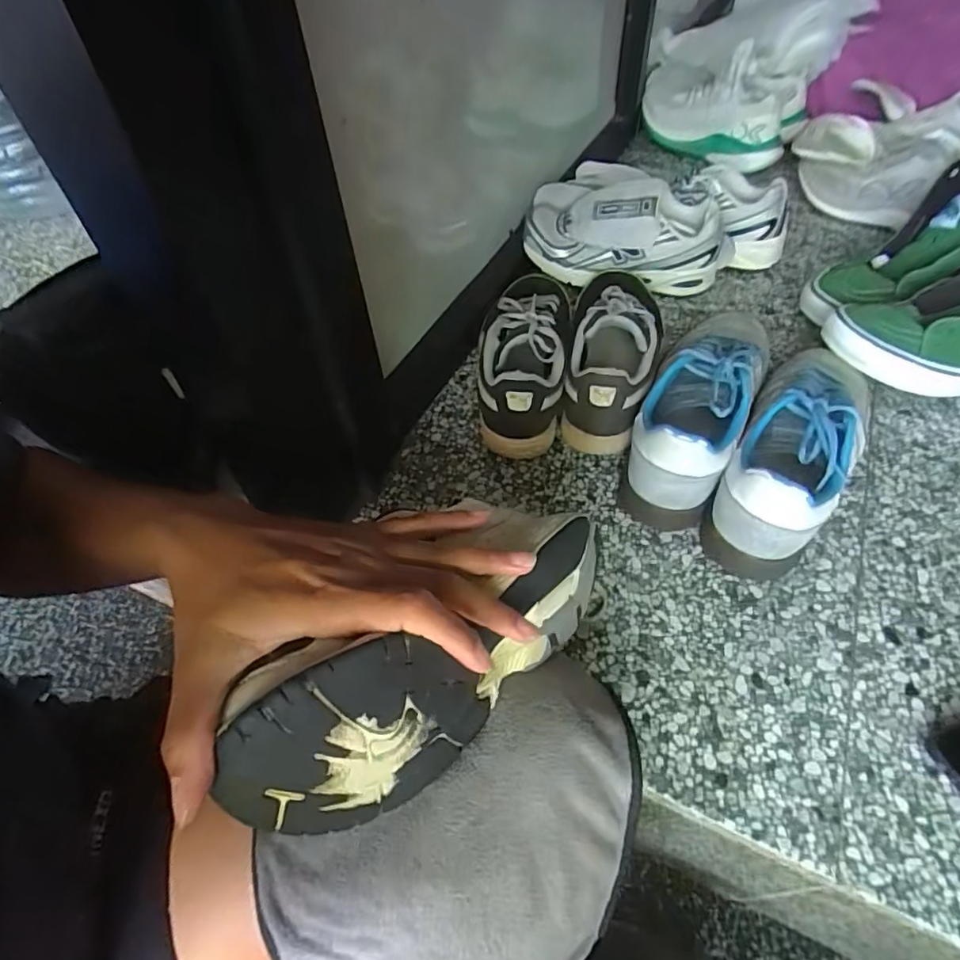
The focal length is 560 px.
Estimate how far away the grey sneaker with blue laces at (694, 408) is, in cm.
52.1
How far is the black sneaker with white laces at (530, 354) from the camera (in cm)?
57.4
